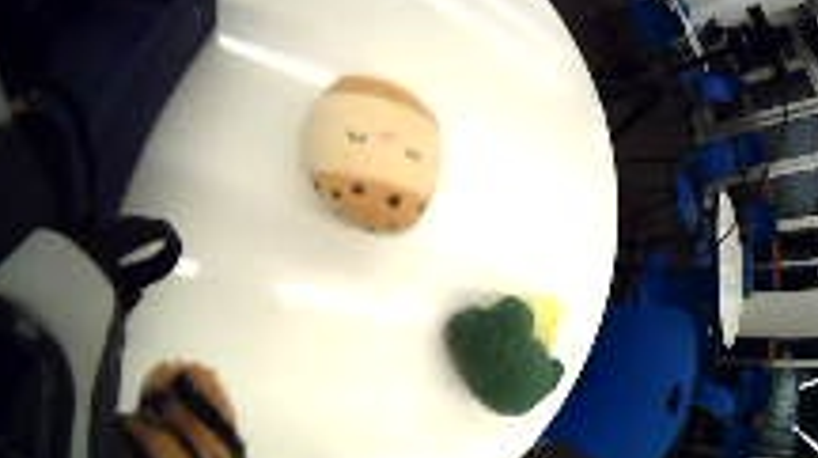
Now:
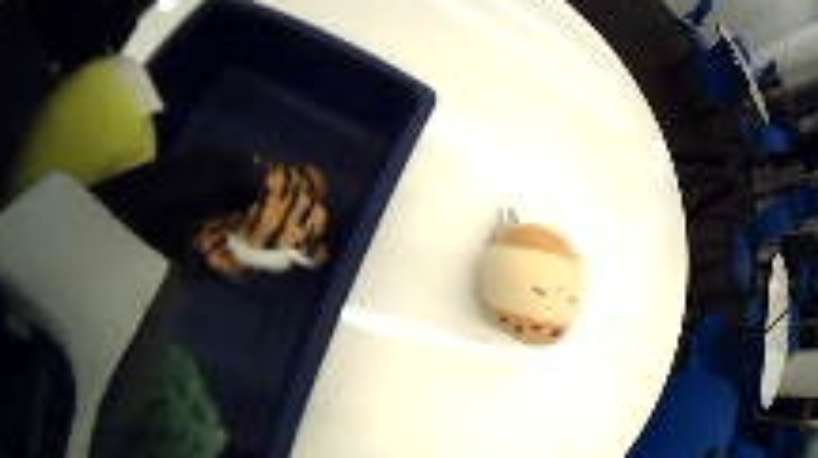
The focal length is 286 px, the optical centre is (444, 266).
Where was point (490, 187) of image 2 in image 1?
[327, 59]
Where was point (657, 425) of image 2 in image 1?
[595, 370]
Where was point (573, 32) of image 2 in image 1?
out of view
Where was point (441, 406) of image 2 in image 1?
[265, 319]
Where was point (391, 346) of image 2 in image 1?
[194, 236]
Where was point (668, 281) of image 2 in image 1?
[587, 192]
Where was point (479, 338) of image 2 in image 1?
[310, 228]
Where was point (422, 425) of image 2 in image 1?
[242, 345]
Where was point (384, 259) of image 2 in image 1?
[190, 135]
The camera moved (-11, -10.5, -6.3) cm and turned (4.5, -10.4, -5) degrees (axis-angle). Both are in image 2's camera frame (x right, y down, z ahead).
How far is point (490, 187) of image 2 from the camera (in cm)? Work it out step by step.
In image 1: (327, 59)
Lens distortion: too large to triangulate
Depth ~ 33.2 cm
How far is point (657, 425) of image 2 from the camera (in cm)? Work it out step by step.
In image 1: (595, 370)
Lens distortion: too large to triangulate
Depth ~ 65.7 cm
